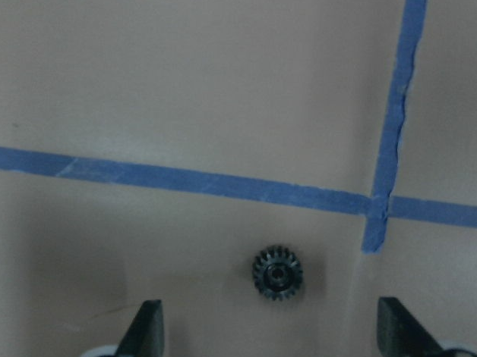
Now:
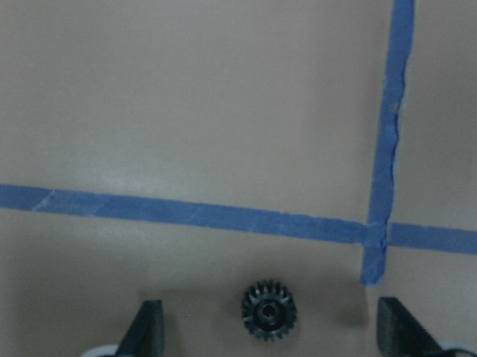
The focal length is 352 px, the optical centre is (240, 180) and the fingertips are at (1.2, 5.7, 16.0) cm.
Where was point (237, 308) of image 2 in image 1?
[248, 270]
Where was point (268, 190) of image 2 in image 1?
[280, 163]
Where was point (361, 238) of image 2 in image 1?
[364, 209]
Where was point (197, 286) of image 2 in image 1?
[211, 250]
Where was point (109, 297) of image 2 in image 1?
[127, 259]
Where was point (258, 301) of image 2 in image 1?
[268, 264]
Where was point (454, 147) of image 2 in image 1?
[456, 127]
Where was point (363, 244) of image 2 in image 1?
[366, 215]
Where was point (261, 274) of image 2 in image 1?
[272, 240]
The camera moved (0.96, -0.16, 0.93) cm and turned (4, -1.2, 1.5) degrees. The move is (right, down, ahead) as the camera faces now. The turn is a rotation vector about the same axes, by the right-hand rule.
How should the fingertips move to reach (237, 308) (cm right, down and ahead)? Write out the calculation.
Match in image 1: (248, 270)
Lens distortion: small
With the camera's turn undone = (248, 270) rotated by (-4, 1.2, -1.5) degrees = (258, 296)
Parallax in x = 258 − 237 = 21 px
Pixels from centre = 258 − 240 = 18 px
Depth = (focal length × move right − pixels from centre × move ahead) ÷ parallax = (352 × 0.96 − 18 × 0.93) ÷ 21 = (337.92 − 16.74) ÷ 21 = 321.18 ÷ 21 = 15.3 cm
Right of the camera = (x − centre x) × depth ÷ focal length = (237 − 240) × 15.3 ÷ 352 = -0.1 cm
Down from the camera = (y − centre y) × depth ÷ focal length = (308 − 180) × 15.3 ÷ 352 = 5.6 cm
From the fingertips = (right, down, depth) − fingertips = (-0.1, 5.6, 15.3) − (1.2, 5.7, 16.0) = (-1.3, -0.1, -0.7) cm
Between the fingers? yes
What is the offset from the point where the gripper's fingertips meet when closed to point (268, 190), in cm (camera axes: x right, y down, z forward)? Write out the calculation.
Match in image 1: (280, 163)
Lens distortion: small
With the camera's turn undone = (280, 163) rotated by (-4, 1.2, -1.5) degrees = (287, 186)
Parallax in x = 287 − 268 = 19 px
Pixels from centre = 287 − 240 = 47 px
Depth = (focal length × move right − pixels from centre × move ahead) ÷ parallax = (352 × 0.96 − 47 × 0.93) ÷ 19 = (337.92 − 43.71) ÷ 19 = 294.21 ÷ 19 = 15.5 cm
Right of the camera = (x − centre x) × depth ÷ focal length = (268 − 240) × 15.5 ÷ 352 = 1.2 cm
Down from the camera = (y − centre y) × depth ÷ focal length = (190 − 180) × 15.5 ÷ 352 = 0.4 cm
From the fingertips = (right, down, depth) − fingertips = (1.2, 0.4, 15.5) − (1.2, 5.7, 16.0) = (0.0, -5.3, -0.5) cm
Between the fingers? no
